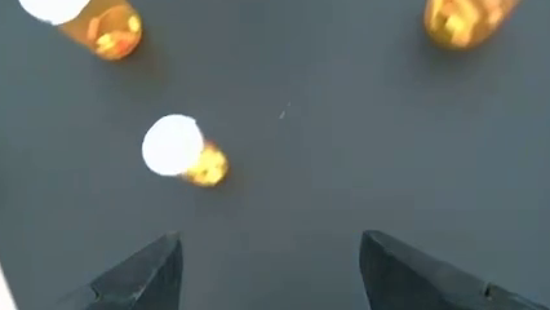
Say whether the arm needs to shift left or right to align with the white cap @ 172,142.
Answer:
Left.
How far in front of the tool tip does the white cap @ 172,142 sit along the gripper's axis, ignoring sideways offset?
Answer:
Approximately 9 centimetres.
